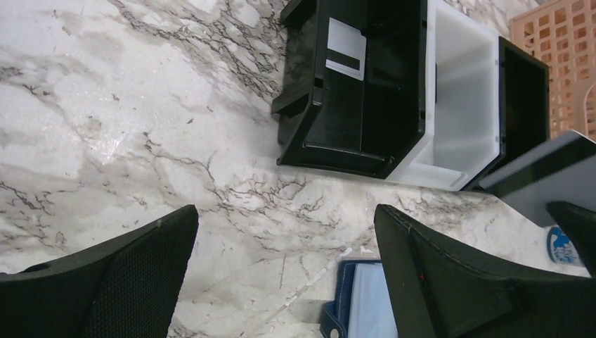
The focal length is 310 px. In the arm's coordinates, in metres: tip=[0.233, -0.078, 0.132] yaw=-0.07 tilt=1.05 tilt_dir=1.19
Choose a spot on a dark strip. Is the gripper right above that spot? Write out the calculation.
Dark strip: pixel (578, 151)
Where the gripper would land: (219, 206)
Gap right in the picture ≈ 0.143 m
Gap up in the picture ≈ 0.031 m
Picture right, in the arm's axes = (cos(yaw), sin(yaw)) = (cos(-0.07), sin(-0.07)) = (0.998, -0.070)
Picture up, in the arm's axes = (-sin(yaw), cos(yaw)) = (0.070, 0.998)
Move = gap right × picture right + gap up × picture up = 0.143 × (0.998, -0.070) + 0.031 × (0.070, 0.998) = (0.145, 0.021) m
Goal = tip + move = (0.233, -0.078) + (0.145, 0.021) = (0.378, -0.057) m
Distance to move = √(0.145² + 0.021²) = 0.147 m
Lined up (within 0.02 m)? 0.147 ≥ 0.02, so no
